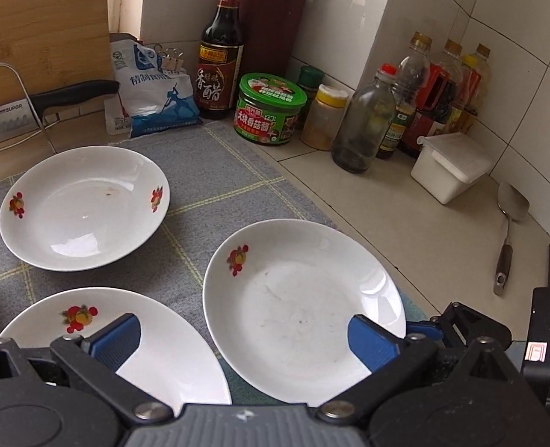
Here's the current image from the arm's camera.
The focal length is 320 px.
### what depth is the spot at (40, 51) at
11.5 in

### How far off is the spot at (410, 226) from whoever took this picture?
17.5 in

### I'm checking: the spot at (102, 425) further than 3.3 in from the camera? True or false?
false

